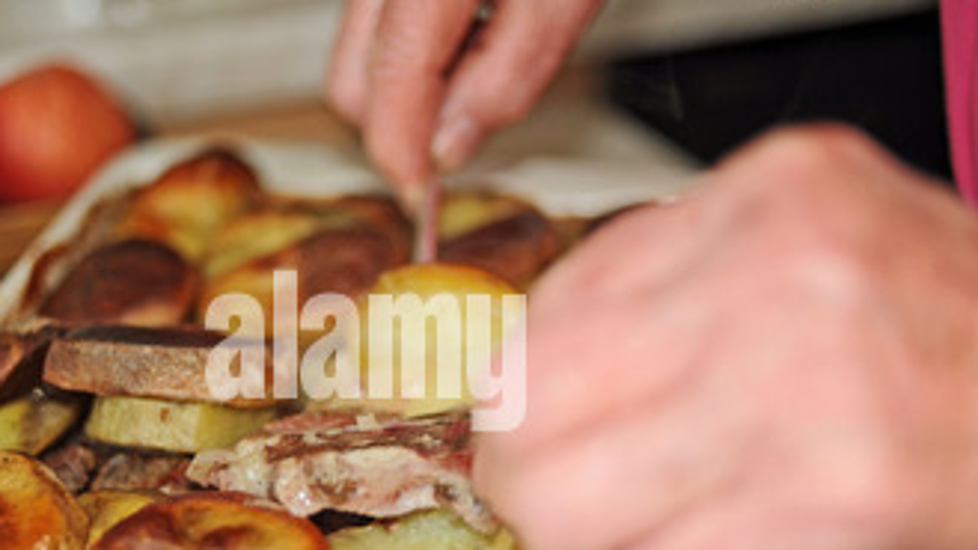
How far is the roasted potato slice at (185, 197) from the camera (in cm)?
62.2
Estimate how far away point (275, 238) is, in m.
0.601
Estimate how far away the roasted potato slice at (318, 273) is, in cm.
56.9
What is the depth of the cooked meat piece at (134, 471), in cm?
48.9
